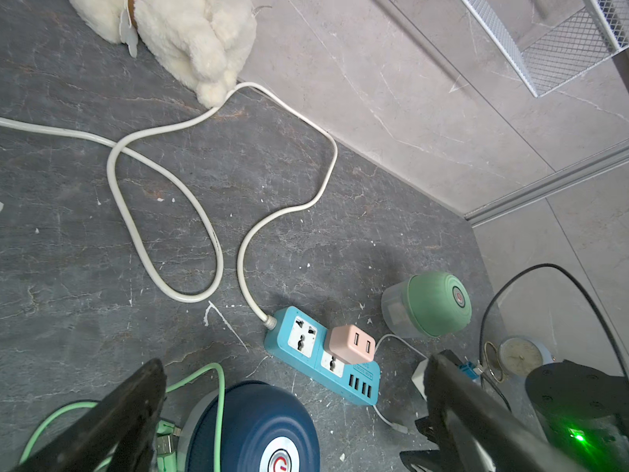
Operator: What is the full left/right, up/down, forward/back move of the jaws toward the navy blue cordless meat grinder at pixel (258, 429)? Reply in plain English.
Robot: The fingertips will meet the navy blue cordless meat grinder at pixel (258, 429) after a gripper-frame move of 0.9 in left, 3.8 in down and 1.3 in forward.
Operator: Sideways distance, fingertips to the mint green grinder at pixel (438, 304)? Reply in plain English.
Robot: In the left-right direction, the mint green grinder at pixel (438, 304) is displaced from the claw by 7.9 in right.
Operator: Along the tool's pointing axis, how far past the tip is the mint green grinder at pixel (438, 304)? Reply in plain English.
Robot: The forward distance from the fingertips along the tool axis to the mint green grinder at pixel (438, 304) is 8.7 in.
